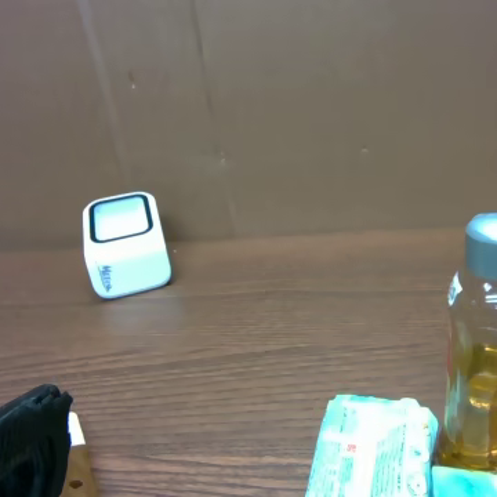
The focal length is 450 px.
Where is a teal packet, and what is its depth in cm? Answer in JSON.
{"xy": [377, 442], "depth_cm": 27.1}
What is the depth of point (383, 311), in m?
0.45
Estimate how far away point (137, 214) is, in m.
0.56
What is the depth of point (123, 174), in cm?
63.9
